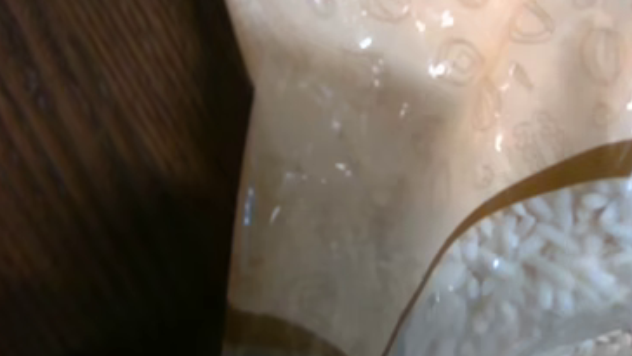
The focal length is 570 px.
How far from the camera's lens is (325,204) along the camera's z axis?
0.078 m

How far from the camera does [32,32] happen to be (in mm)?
99

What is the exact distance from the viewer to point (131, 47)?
0.096 meters

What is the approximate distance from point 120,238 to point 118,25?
0.125 feet

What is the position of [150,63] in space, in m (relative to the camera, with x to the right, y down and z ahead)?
(-0.027, -0.019, 0.097)

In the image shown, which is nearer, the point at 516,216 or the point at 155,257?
the point at 516,216

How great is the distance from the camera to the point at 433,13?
0.074m

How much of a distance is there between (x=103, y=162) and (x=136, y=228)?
13 millimetres

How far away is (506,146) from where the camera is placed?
0.071 meters

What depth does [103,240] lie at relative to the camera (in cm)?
10.9

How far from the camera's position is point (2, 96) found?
0.103m

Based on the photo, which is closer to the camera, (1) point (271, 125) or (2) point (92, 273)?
(1) point (271, 125)

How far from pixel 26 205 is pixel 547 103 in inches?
3.63

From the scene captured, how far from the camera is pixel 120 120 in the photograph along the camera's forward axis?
0.331ft

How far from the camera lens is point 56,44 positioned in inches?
3.88

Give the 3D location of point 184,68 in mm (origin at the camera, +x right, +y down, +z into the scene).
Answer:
(-21, -18, 96)

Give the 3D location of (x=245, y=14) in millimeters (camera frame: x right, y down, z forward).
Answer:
(-9, -22, 78)

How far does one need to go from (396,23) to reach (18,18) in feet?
0.209

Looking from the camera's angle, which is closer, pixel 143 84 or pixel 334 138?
pixel 334 138
